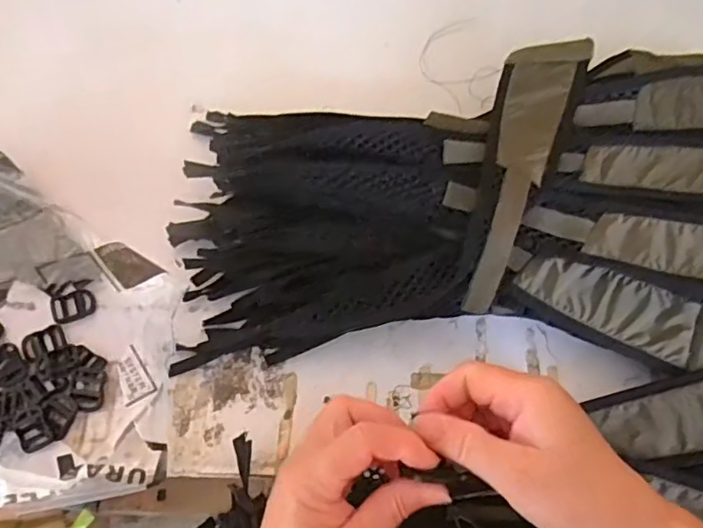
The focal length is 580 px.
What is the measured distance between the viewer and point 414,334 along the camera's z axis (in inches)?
20.29

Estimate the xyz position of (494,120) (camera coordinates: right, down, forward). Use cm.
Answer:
(12.8, -12.1, 52.7)

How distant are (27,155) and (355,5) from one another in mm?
366

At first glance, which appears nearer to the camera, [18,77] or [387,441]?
[387,441]

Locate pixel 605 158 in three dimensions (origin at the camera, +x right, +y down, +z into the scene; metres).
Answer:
(0.223, -0.088, 0.512)

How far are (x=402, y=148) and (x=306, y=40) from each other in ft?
0.70

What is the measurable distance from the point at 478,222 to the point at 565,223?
0.247 feet

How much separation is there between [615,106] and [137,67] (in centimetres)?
47.7

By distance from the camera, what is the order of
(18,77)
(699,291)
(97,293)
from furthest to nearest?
(18,77), (97,293), (699,291)

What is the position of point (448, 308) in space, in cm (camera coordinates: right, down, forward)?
(7.8, 3.7, 45.6)

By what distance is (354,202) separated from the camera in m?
0.51

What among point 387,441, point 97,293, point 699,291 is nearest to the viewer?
point 387,441

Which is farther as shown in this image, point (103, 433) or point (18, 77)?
point (18, 77)

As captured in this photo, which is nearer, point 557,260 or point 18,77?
point 557,260

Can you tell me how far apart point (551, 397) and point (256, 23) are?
0.54m

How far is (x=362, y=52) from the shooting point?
64.8 cm

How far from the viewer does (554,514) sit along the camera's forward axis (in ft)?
0.86

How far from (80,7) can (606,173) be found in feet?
1.91

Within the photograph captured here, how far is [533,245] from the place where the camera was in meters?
0.48

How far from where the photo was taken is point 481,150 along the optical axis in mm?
501

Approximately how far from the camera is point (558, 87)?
21.23 inches

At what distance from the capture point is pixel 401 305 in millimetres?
469

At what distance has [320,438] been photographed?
0.30 m
